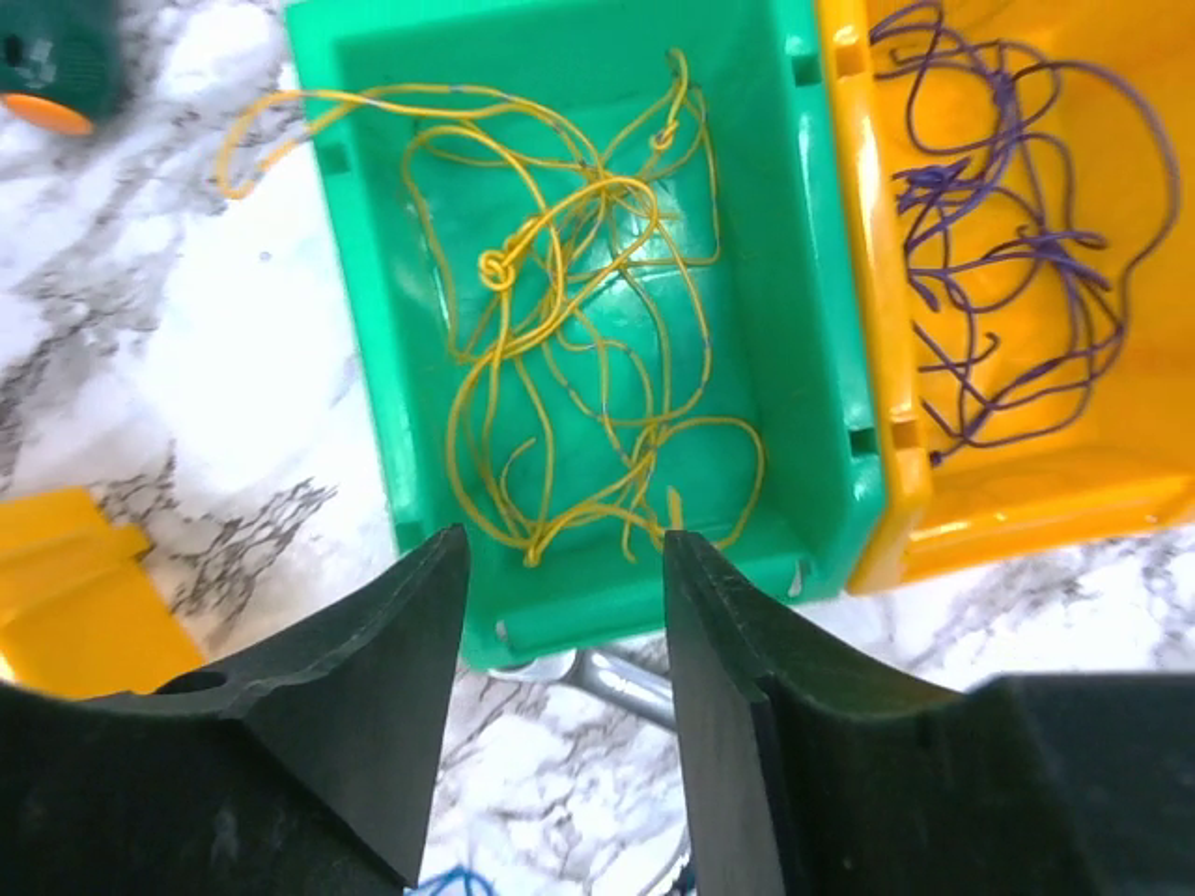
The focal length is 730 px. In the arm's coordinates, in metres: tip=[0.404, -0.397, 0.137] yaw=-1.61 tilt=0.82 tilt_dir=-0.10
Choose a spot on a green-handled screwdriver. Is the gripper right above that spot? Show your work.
Green-handled screwdriver: pixel (60, 45)
Going straight down, the gripper lands at: (566, 493)
Error right in the image: about -0.144 m
Error up in the image: about 0.133 m
Image right, in the arm's axes = (cos(yaw), sin(yaw)) = (cos(-1.61), sin(-1.61)) = (-0.039, -0.999)
Image up, in the arm's axes = (-sin(yaw), cos(yaw)) = (0.999, -0.039)
Move = error right * image right + error up * image up = -0.144 * (-0.039, -0.999) + 0.133 * (0.999, -0.039) = (0.138, 0.139) m
New position = tip + move = (0.404, -0.397) + (0.138, 0.139) = (0.542, -0.258) m
Distance to move = sqrt(0.138^2 + 0.139^2) = 0.196 m
Lined up (within 0.02 m)? 0.196 >= 0.02, so no
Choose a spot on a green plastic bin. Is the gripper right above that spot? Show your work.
Green plastic bin: pixel (587, 56)
Going straight down, the gripper lands at: (566, 493)
Error right in the image: about 0.006 m
Error up in the image: about 0.120 m
Image right, in the arm's axes = (cos(yaw), sin(yaw)) = (cos(-1.61), sin(-1.61)) = (-0.039, -0.999)
Image up, in the arm's axes = (-sin(yaw), cos(yaw)) = (0.999, -0.039)
Move = error right * image right + error up * image up = 0.006 * (-0.039, -0.999) + 0.120 * (0.999, -0.039) = (0.120, -0.011) m
New position = tip + move = (0.404, -0.397) + (0.120, -0.011) = (0.524, -0.408) m
Distance to move = sqrt(0.120^2 + (-0.011)^2) = 0.121 m
Lined up (within 0.02 m)? 0.121 >= 0.02, so no
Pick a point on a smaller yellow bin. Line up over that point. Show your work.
Smaller yellow bin: pixel (1113, 475)
Going straight down, the gripper lands at: (566, 493)
Error right in the image: about 0.172 m
Error up in the image: about 0.008 m
Image right, in the arm's axes = (cos(yaw), sin(yaw)) = (cos(-1.61), sin(-1.61)) = (-0.039, -0.999)
Image up, in the arm's axes = (-sin(yaw), cos(yaw)) = (0.999, -0.039)
Move = error right * image right + error up * image up = 0.172 * (-0.039, -0.999) + 0.008 * (0.999, -0.039) = (0.001, -0.172) m
New position = tip + move = (0.404, -0.397) + (0.001, -0.172) = (0.405, -0.569) m
Distance to move = sqrt(0.001^2 + (-0.172)^2) = 0.172 m
Lined up before moving (within 0.02 m)? 0.172 >= 0.02, so no
